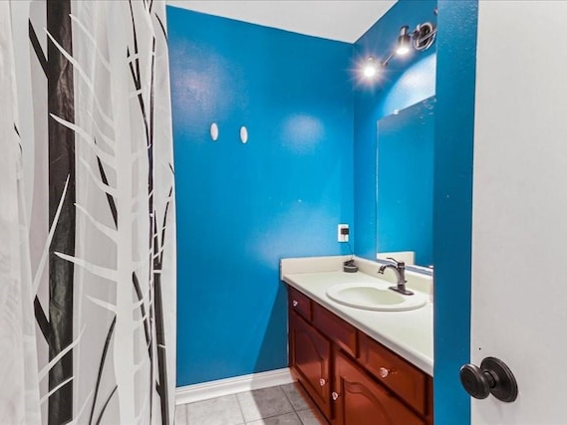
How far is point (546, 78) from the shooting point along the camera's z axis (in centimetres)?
44

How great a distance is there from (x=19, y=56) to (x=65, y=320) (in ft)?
1.17

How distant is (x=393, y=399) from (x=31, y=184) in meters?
1.14

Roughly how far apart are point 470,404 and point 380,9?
78.7 inches

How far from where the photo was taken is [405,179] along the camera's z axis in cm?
171

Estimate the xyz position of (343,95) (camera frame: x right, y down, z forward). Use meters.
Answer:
(0.44, -0.86, 2.07)

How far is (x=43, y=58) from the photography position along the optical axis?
0.38 meters

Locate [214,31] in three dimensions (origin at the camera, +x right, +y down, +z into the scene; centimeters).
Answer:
(-44, -115, 179)

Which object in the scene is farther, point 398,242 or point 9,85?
point 398,242

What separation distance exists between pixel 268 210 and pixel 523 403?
1568mm

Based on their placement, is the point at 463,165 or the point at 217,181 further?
the point at 217,181

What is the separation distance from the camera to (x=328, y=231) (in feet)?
6.73

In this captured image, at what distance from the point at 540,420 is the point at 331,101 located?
1956 millimetres

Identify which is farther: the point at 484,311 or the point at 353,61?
the point at 353,61

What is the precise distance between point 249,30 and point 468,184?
5.90 ft

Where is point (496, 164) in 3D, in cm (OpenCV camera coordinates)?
(39, -9, 52)

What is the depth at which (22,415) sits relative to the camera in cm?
24

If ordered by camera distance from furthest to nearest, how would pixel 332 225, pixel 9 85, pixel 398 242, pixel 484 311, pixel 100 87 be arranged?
pixel 332 225
pixel 398 242
pixel 484 311
pixel 100 87
pixel 9 85

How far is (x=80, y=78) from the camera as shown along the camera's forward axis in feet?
1.32

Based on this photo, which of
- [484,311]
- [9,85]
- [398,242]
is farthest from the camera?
[398,242]

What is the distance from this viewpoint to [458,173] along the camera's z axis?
2.05 feet

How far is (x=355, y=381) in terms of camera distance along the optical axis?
3.92ft

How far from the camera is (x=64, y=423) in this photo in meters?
0.38
